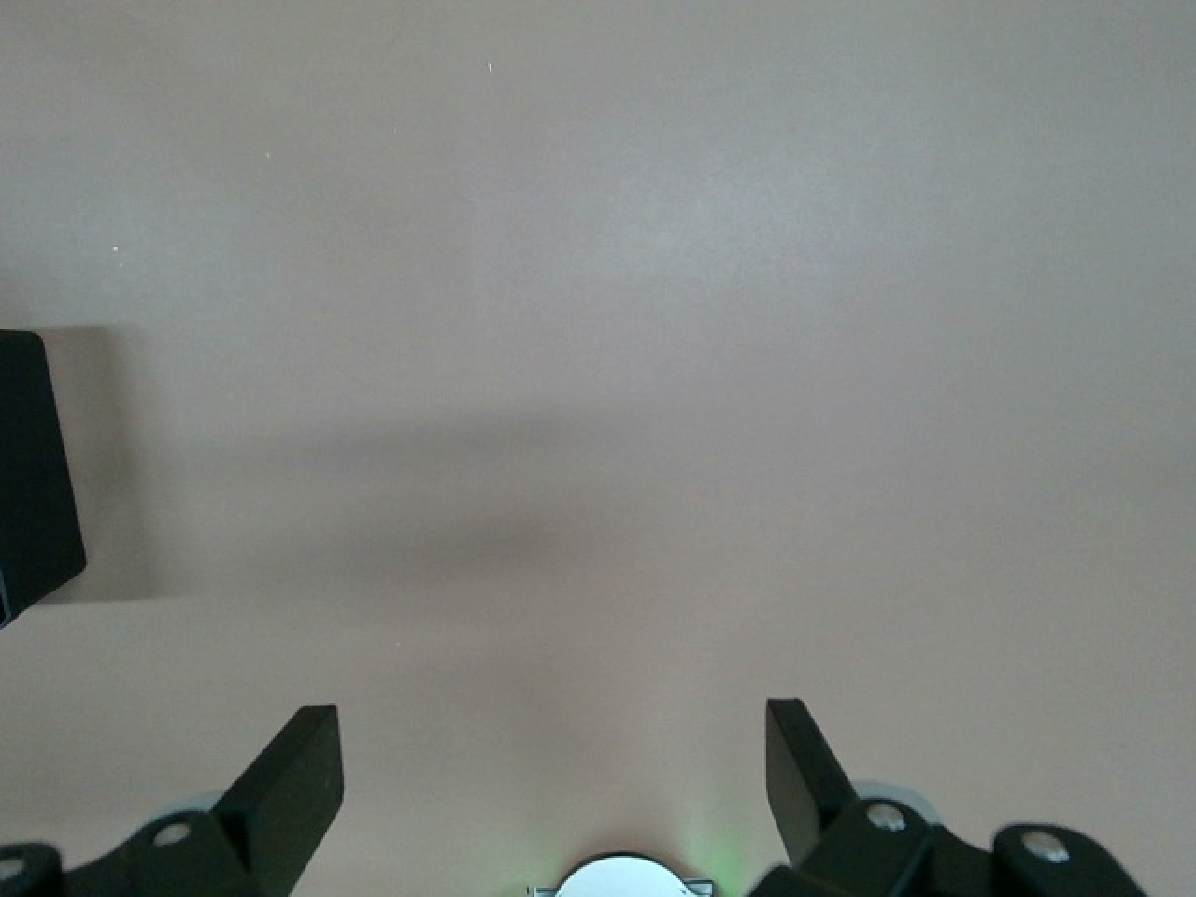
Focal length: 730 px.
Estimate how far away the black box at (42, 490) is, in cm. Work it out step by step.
Actual size ≈ 21.5 cm
Edges: (42, 346), (42, 597)
Size in the image = 597 - 346 = 251 px
Distance from the camera = focal length × actual size / size in the image = 730 × 21.5 / 251 = 62.5 cm
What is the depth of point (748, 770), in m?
0.711
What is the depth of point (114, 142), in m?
0.596
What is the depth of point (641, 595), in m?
0.674
